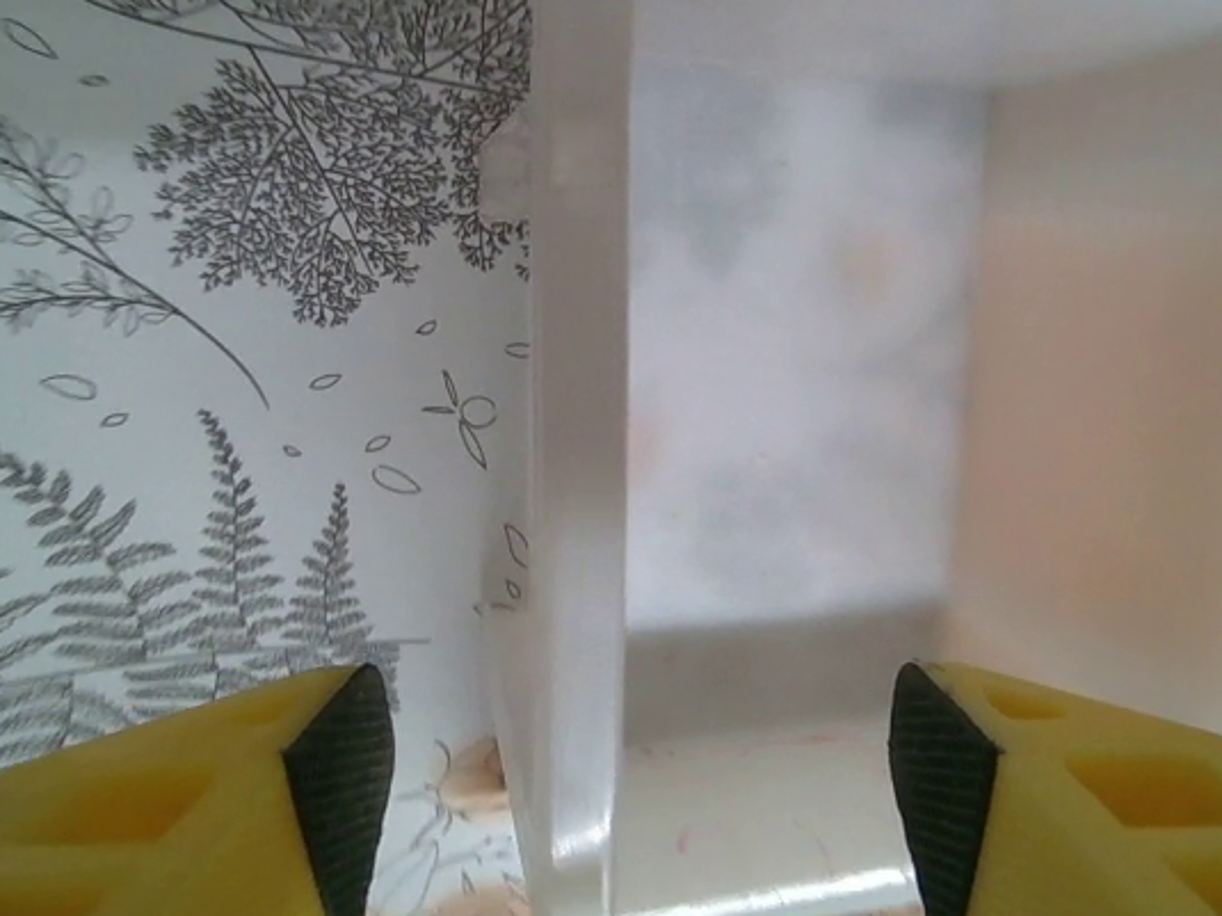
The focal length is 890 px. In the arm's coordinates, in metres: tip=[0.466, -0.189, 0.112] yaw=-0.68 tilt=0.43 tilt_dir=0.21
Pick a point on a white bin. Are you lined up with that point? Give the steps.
White bin: pixel (572, 403)
Where the gripper would land: (609, 653)
Gap right in the image ~ -0.003 m
Gap up in the image ~ 0.031 m
Image right, in the arm's axes = (cos(yaw), sin(yaw)) = (cos(-0.68), sin(-0.68)) = (0.778, -0.629)
Image up, in the arm's axes = (-sin(yaw), cos(yaw)) = (0.629, 0.778)
Move = gap right * image right + gap up * image up = -0.003 * (0.778, -0.629) + 0.031 * (0.629, 0.778) = (0.017, 0.026) m
New position = tip + move = (0.466, -0.189) + (0.017, 0.026) = (0.483, -0.163) m
Distance to move = sqrt(0.017**2 + 0.026**2) = 0.031 m
Lined up (within 0.02 m)? 0.031 >= 0.02, so no
